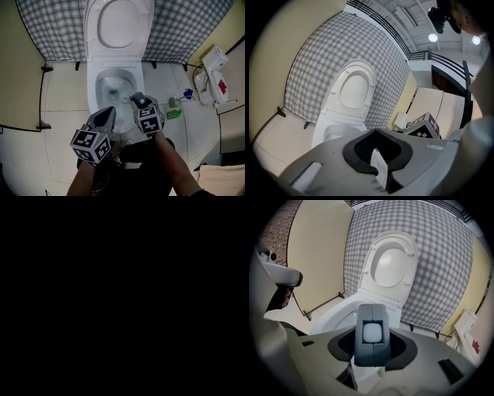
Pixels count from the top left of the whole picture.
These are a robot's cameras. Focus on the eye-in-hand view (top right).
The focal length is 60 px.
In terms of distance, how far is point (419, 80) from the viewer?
7.089 feet

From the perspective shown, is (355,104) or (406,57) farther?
(406,57)

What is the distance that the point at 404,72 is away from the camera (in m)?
1.130

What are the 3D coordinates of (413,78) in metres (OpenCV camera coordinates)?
(1.131, -0.549, 1.388)

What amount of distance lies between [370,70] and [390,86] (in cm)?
59.9

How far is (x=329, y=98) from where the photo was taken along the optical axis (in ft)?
1.160

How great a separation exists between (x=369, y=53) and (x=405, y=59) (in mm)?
925

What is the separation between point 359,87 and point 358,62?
0.723ft

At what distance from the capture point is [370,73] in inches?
20.09

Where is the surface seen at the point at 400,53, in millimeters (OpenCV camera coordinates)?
(586, -946, 957)

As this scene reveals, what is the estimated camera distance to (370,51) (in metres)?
0.666

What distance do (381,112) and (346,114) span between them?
2.463ft

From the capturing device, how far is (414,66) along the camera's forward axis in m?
2.017

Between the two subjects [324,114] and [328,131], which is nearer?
[328,131]

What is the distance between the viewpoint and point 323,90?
0.533m

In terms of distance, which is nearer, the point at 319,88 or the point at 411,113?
the point at 319,88

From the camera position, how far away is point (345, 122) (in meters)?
0.380

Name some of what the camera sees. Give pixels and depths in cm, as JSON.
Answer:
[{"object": "bowl", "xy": [331, 132], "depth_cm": 30.9}]
